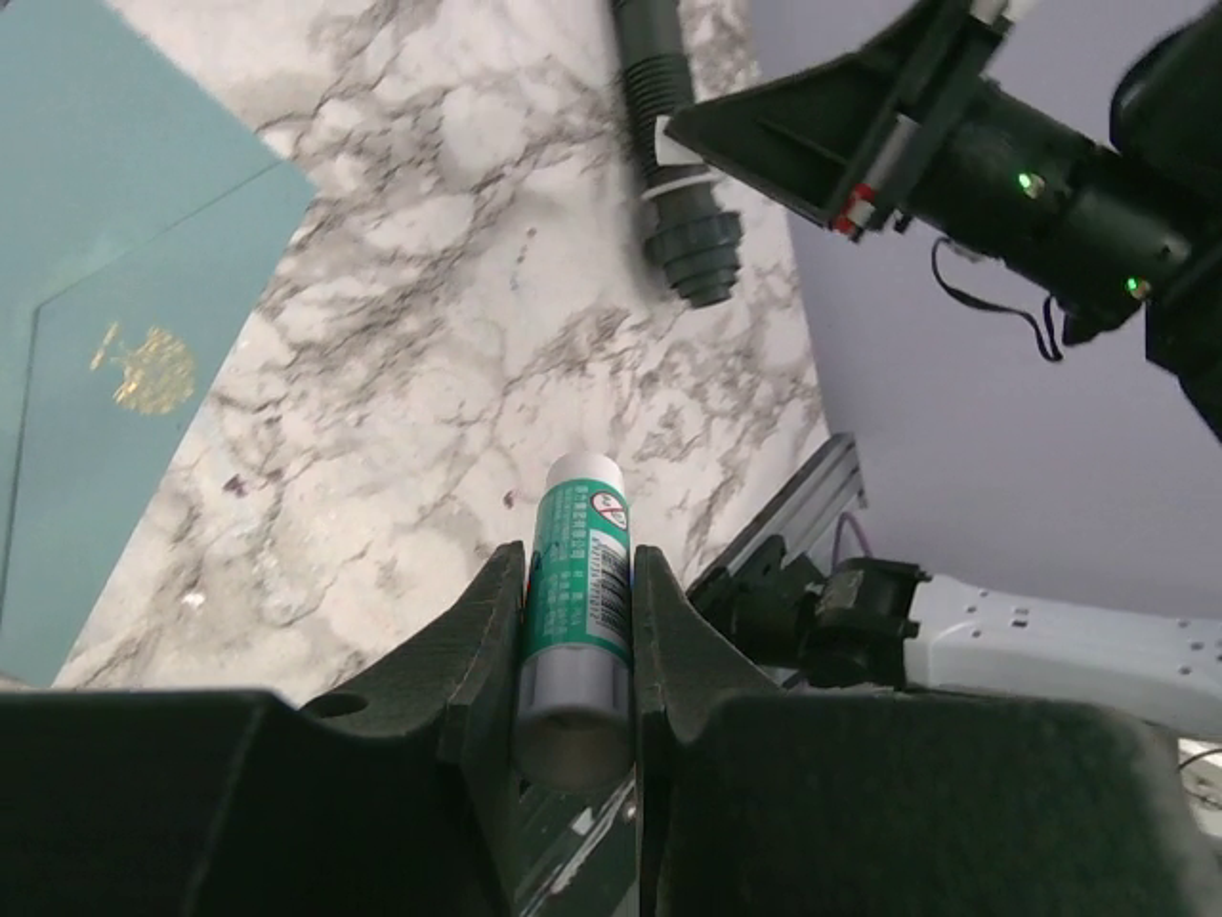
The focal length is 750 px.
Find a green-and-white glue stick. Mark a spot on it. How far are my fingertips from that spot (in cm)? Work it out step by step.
Where the fingertips would meet: at (583, 562), depth ≈ 14.9 cm
Green-and-white glue stick: at (583, 581), depth ≈ 12.4 cm
Forward = object depth − fingertip depth = 12.4 − 14.9 = -2.5 cm
Right of the fingertips ≈ 0.1 cm
Down from the fingertips ≈ 0.0 cm
Straight-line distance = √(forward² + right² + down²) = √((-2.5)² + 0.1² + 0.0²) = 2.5 cm
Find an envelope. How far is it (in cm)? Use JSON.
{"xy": [149, 214], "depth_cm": 27.4}
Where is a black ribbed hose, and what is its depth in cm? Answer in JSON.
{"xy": [694, 237], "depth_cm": 49.0}
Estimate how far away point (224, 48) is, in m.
0.299
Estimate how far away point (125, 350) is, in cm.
26.6
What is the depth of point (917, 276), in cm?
71.4
